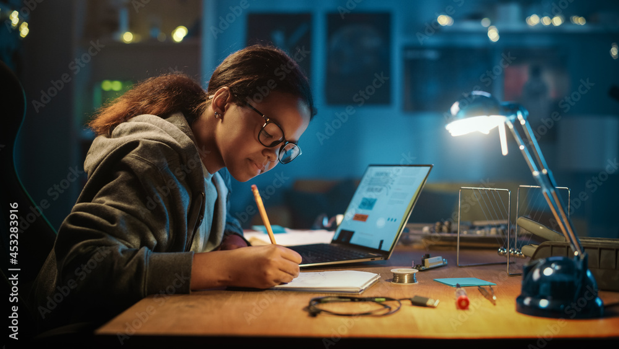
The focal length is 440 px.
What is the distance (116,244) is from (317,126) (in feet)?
9.48

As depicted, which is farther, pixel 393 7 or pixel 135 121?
pixel 393 7

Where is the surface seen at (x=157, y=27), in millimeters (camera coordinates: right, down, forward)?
(-1087, -1049, 3182)

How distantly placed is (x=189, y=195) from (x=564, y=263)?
735mm

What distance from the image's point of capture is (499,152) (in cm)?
357

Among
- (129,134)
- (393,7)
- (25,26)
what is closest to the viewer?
(129,134)

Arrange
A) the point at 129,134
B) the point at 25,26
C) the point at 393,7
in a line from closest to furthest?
1. the point at 129,134
2. the point at 25,26
3. the point at 393,7

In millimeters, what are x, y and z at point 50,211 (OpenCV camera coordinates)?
(-1811, 260, 3109)

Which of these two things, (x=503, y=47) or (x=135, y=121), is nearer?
(x=135, y=121)

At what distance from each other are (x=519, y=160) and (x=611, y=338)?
324 cm

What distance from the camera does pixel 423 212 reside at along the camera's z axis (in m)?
3.03

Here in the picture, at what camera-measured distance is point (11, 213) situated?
3.39 ft

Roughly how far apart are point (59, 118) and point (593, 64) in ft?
13.3

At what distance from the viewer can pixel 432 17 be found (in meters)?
3.56

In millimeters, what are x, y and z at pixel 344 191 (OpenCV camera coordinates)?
(256, 127, 3258)

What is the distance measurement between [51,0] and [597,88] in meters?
4.16

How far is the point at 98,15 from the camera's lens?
3.25m

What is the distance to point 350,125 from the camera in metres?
3.61

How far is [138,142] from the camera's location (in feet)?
3.01

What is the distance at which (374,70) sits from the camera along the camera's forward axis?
3541 mm

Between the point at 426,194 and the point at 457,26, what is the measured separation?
133 centimetres

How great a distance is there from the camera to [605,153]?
124 inches
